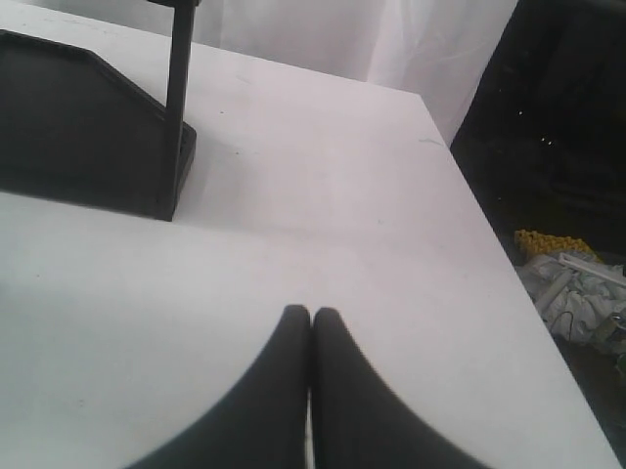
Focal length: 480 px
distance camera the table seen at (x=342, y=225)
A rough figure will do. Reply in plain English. Roughly 43 cm.
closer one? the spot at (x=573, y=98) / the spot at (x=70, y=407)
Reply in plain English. The spot at (x=70, y=407) is closer.
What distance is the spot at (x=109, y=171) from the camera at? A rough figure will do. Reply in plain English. Maybe 38 cm.
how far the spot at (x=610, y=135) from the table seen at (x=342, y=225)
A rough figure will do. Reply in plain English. Best guess: 205 cm.
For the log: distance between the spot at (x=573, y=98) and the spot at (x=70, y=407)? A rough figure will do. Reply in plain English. The distance is about 217 cm.
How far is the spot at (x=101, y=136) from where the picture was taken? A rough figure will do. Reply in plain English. The camera is 41 cm from the spot at (x=101, y=136).
